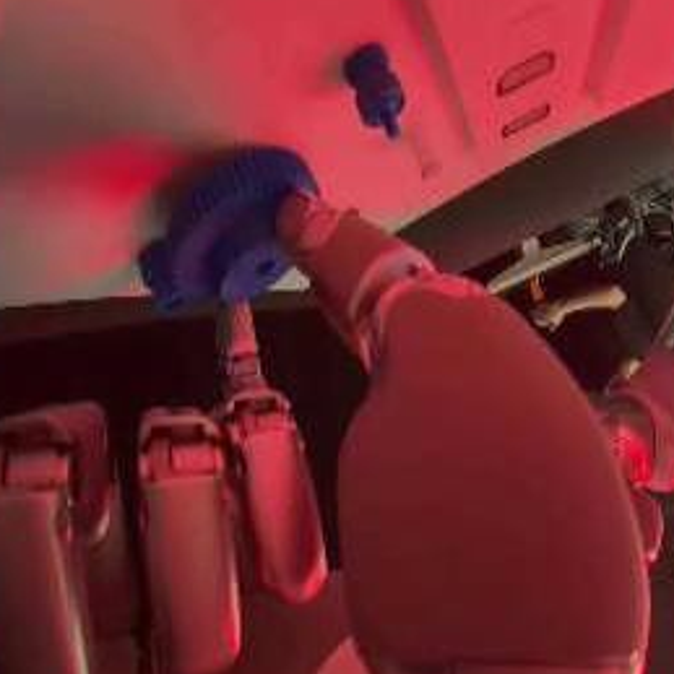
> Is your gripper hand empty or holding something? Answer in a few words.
Holding something
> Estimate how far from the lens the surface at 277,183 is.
The surface at 277,183 sits about 12 cm away.
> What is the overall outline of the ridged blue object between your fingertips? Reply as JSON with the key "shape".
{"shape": "round"}
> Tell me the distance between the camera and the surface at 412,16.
Roughly 8 cm from the viewpoint.
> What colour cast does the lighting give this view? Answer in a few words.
A strong red cast
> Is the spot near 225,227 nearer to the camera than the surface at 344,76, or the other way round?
The surface at 344,76 is closer to the camera.
